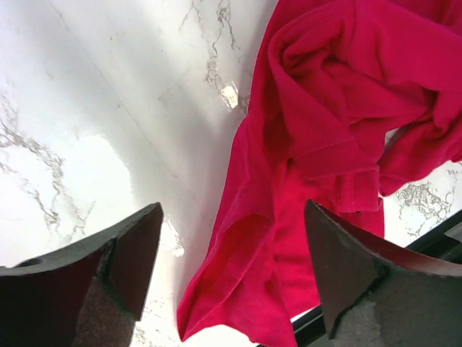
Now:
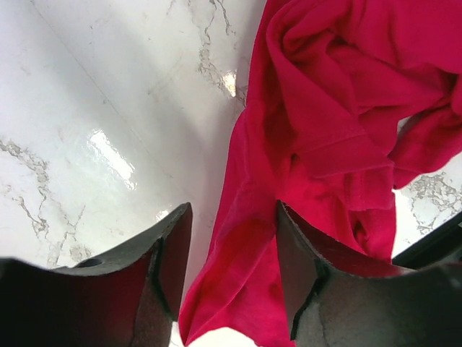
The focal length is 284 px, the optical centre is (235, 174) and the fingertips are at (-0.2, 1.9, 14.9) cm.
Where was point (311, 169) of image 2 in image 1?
[306, 172]
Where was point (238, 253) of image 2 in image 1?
[237, 248]
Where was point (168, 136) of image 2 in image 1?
[175, 140]
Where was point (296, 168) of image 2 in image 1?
[292, 172]
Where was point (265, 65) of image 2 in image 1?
[266, 77]
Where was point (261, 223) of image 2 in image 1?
[260, 219]
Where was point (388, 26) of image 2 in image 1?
[375, 47]
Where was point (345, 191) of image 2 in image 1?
[336, 193]
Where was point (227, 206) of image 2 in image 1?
[229, 204]
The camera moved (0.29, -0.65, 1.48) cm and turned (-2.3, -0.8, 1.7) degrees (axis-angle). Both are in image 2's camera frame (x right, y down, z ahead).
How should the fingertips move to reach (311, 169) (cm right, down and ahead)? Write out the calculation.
In image 1: (306, 172)
Lens distortion: small
Corrected for the turn = (306, 172) rotated by (2.3, 0.8, -1.7) degrees = (310, 158)
Parallax in y = 158 - 169 = -11 px
Pixels from centre = 158 - 174 = -16 px
Depth = (focal length * move down - pixels from centre * move ahead) / parallax = (284 * (-0.65) - (-16) * 1.48) / (-11) = (-184.6 - (-23.68)) / (-11) = -160.92 / (-11) = 14.6 cm
Right of the camera = (x - centre x) * depth / focal length = (311 - 235) * 14.6 / 284 = 3.9 cm
Down from the camera = (y - centre y) * depth / focal length = (169 - 174) * 14.6 / 284 = -0.3 cm
From the fingertips = (right, down, depth) - fingertips = (3.9, -0.3, 14.6) - (-0.2, 1.9, 14.9) = (4.1, -2.2, -0.3) cm
Between the fingers? maybe
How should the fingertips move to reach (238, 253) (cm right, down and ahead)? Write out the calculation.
In image 1: (237, 248)
Lens distortion: small
Corrected for the turn = (237, 248) rotated by (2.3, 0.8, -1.7) degrees = (243, 236)
Parallax in y = 236 - 253 = -17 px
Pixels from centre = 236 - 174 = 62 px
Depth = (focal length * move down - pixels from centre * move ahead) / parallax = (284 * (-0.65) - 62 * 1.48) / (-17) = (-184.6 - 91.76) / (-17) = -276.36 / (-17) = 16.3 cm
Right of the camera = (x - centre x) * depth / focal length = (238 - 235) * 16.3 / 284 = 0.2 cm
Down from the camera = (y - centre y) * depth / focal length = (253 - 174) * 16.3 / 284 = 4.5 cm
From the fingertips = (right, down, depth) - fingertips = (0.2, 4.5, 16.3) - (-0.2, 1.9, 14.9) = (0.4, 2.6, 1.4) cm
Between the fingers? no
